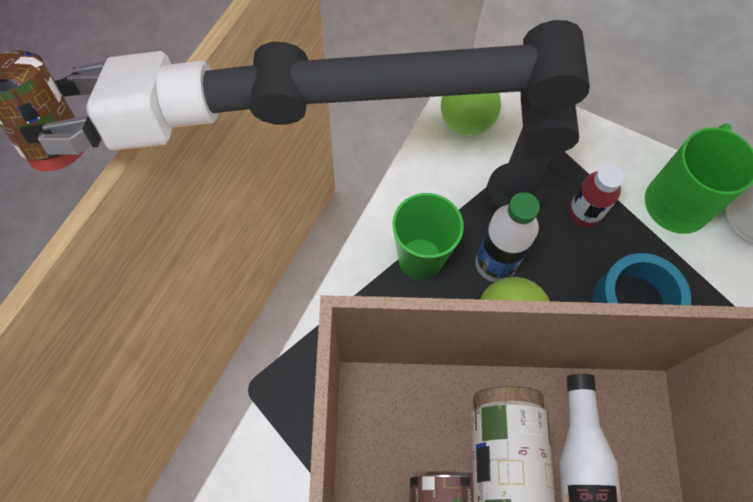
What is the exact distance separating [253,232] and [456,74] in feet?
2.236

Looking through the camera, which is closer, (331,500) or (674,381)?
(331,500)

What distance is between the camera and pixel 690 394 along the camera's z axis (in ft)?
2.417

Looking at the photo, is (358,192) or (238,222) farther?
(358,192)

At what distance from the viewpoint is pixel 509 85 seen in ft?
2.049

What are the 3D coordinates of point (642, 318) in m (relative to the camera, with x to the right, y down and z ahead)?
(0.234, 0.059, 0.605)

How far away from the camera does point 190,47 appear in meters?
1.752

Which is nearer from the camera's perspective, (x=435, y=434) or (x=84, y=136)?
(x=84, y=136)

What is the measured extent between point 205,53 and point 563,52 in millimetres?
426

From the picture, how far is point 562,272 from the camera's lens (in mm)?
847

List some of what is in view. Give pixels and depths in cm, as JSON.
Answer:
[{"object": "cup", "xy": [426, 234], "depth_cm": 84.2}]

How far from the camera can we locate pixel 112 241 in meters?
0.798

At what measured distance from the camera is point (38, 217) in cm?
157.0

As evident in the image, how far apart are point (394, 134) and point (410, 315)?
110.6 centimetres

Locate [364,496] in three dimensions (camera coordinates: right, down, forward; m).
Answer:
(-0.013, 0.266, 0.744)

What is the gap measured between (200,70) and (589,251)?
1.668ft

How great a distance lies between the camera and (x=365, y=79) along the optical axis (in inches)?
25.16

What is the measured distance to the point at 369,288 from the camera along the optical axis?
835mm
